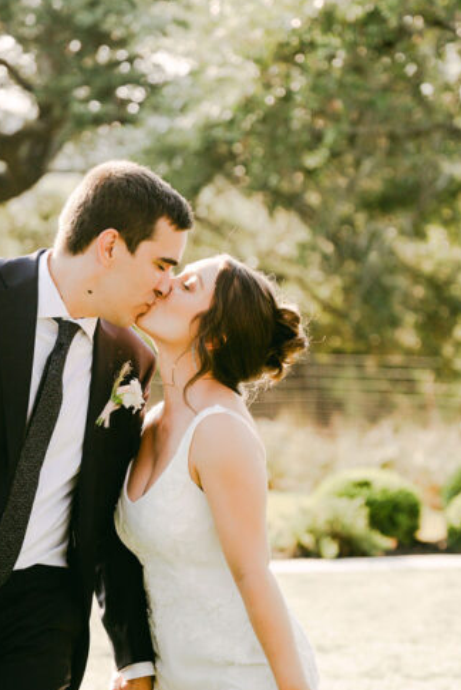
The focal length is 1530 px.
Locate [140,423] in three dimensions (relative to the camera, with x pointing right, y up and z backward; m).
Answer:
(-0.19, -0.17, -3.27)

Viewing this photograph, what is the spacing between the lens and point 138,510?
10.2 feet

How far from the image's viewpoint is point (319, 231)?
21.5m

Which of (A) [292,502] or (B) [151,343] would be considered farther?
(A) [292,502]

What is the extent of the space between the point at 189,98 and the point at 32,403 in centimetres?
1790

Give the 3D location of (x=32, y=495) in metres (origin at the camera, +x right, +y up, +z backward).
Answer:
(-0.40, -0.30, -3.04)

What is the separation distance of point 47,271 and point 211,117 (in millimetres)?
16275

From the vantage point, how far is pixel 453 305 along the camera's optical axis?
26.0 meters

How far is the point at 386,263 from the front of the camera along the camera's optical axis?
910 inches

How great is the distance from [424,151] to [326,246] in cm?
467

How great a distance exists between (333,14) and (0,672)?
15581 millimetres

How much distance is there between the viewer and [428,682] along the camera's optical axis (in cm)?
787

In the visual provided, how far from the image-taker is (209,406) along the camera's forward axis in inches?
123

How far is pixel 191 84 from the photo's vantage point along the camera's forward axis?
68.7 ft

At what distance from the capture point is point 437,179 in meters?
20.0

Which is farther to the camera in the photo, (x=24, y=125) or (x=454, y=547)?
(x=24, y=125)

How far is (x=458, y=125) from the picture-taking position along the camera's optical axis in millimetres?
19801

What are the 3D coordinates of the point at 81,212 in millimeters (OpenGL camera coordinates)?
(-301, 267, -3127)

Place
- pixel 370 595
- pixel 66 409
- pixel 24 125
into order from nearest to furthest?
1. pixel 66 409
2. pixel 370 595
3. pixel 24 125

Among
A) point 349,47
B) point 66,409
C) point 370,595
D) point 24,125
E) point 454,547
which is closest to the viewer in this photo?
point 66,409

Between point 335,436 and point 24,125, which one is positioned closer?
point 335,436

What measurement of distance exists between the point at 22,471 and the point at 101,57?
785 inches

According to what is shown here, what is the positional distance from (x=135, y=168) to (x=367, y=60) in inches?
614
